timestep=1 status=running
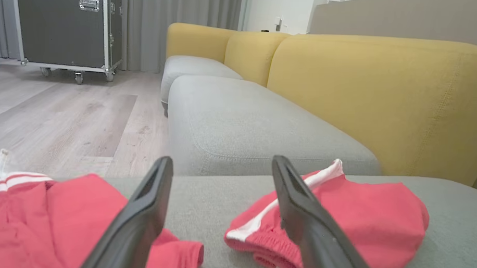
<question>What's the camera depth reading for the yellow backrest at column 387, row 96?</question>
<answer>Approximately 0.81 m</answer>
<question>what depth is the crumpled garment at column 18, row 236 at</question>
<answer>Approximately 0.18 m</answer>
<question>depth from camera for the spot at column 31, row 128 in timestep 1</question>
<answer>Approximately 1.26 m</answer>
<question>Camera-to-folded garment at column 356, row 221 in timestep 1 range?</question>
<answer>Approximately 0.27 m</answer>
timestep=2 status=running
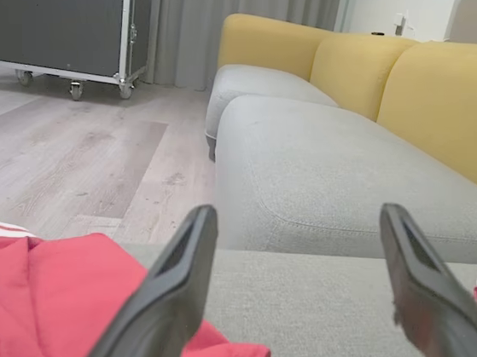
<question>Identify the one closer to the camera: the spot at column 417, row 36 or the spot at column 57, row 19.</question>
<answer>The spot at column 417, row 36</answer>
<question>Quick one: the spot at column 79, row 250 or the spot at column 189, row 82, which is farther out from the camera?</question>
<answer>The spot at column 189, row 82</answer>
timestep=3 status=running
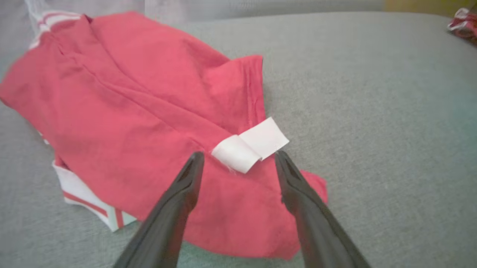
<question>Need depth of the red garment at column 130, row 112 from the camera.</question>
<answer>Approximately 0.13 m</answer>
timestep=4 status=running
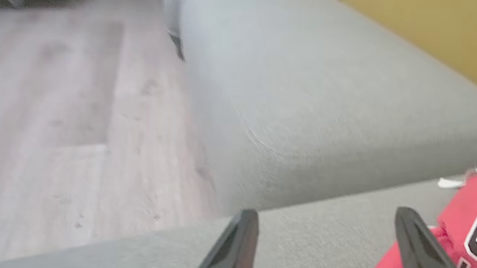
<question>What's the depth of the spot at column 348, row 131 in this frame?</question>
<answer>Approximately 0.51 m</answer>
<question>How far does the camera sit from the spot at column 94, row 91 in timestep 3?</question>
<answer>Approximately 0.13 m</answer>
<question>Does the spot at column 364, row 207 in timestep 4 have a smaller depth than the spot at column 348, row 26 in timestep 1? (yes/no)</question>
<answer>Yes</answer>
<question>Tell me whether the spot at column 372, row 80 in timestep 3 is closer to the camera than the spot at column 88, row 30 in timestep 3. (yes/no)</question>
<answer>No</answer>
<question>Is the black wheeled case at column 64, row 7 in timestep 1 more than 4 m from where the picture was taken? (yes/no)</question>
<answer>No</answer>
